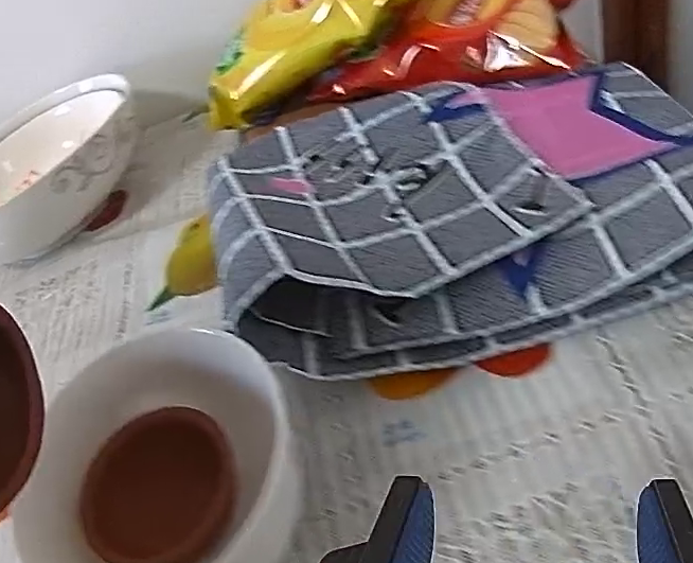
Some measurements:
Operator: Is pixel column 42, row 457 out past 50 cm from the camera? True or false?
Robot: false
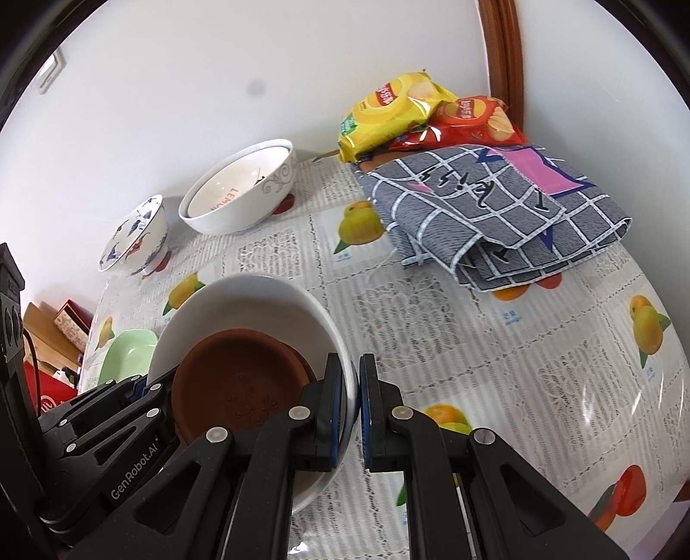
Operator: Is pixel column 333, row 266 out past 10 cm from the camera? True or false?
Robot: true
